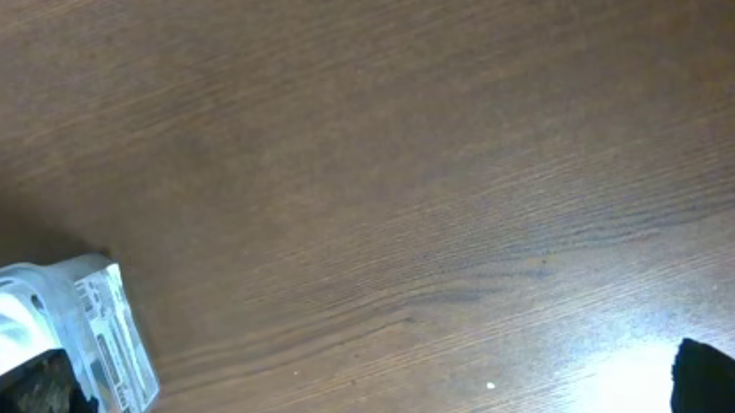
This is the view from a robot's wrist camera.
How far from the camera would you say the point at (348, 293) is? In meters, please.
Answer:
0.391 meters from the camera.
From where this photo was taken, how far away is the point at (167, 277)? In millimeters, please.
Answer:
Around 390 millimeters.
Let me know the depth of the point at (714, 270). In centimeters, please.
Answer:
About 38.9 centimeters from the camera.
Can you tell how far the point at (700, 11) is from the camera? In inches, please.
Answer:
Close to 14.6 inches.
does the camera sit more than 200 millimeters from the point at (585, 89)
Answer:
yes
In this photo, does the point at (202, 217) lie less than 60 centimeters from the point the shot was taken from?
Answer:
yes
